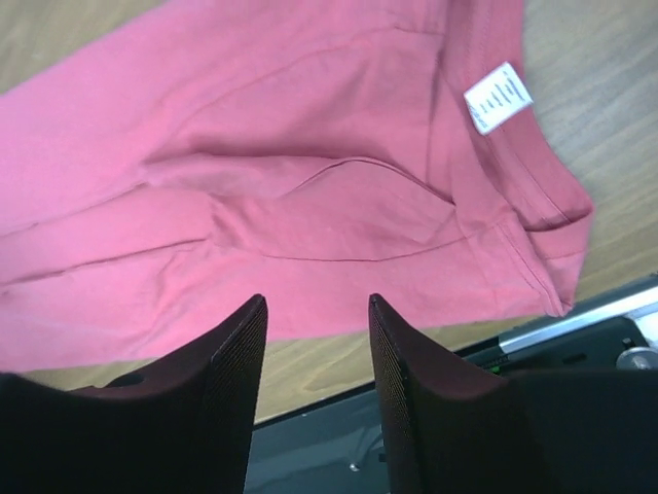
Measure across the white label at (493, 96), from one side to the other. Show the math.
Actual size ≈ 2.7 cm
Edge pixels: (481, 79), (508, 118)
Size in the image = √((508 − 481)² + (118 − 79)²) = 47 px
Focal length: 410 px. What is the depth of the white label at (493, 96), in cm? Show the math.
Depth = focal length × actual size ÷ size in the image = 410 × 2.7 ÷ 47 = 23.6 cm
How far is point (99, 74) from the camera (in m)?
0.302
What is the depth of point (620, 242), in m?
0.250
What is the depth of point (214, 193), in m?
0.318
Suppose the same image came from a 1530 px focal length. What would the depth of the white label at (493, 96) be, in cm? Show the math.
Depth = focal length × actual size ÷ size in the image = 1530 × 2.7 ÷ 47 = 87.9 cm
